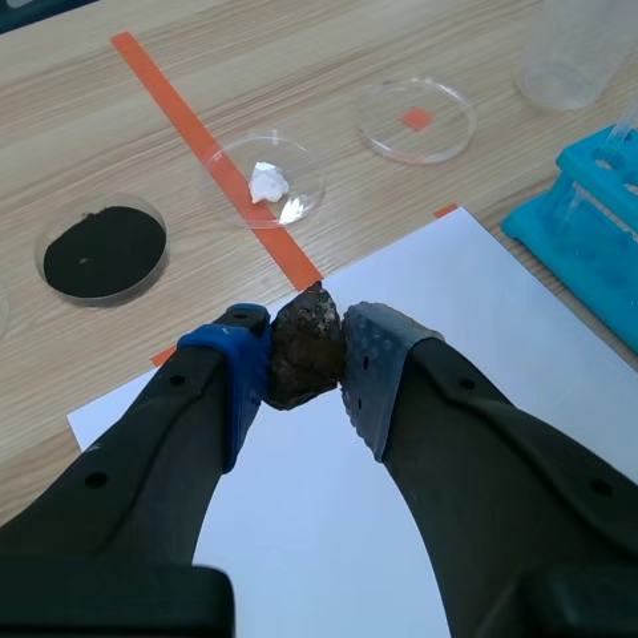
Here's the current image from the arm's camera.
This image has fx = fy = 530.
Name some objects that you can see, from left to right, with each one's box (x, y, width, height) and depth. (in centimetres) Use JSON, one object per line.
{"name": "black powder", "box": [43, 206, 123, 93], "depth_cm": 34.7}
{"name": "orange tape strip", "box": [112, 32, 211, 259], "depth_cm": 34.9}
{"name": "clear petri dish", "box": [201, 130, 125, 99], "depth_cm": 38.6}
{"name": "white crumpled piece", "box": [250, 162, 40, 41], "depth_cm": 35.9}
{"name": "clear petri dish", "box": [356, 77, 120, 88], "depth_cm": 40.6}
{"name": "orange tape strip", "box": [401, 108, 31, 24], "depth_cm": 40.7}

